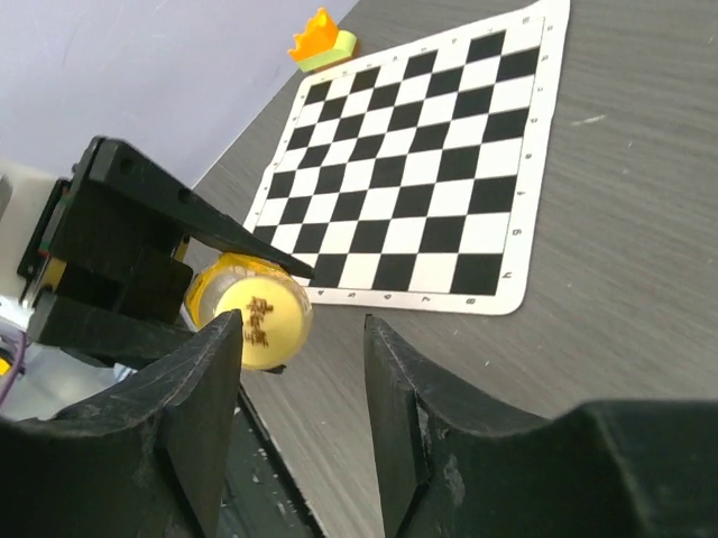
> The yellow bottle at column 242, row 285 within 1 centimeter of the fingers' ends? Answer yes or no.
No.
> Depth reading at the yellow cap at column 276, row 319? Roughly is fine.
16 centimeters.
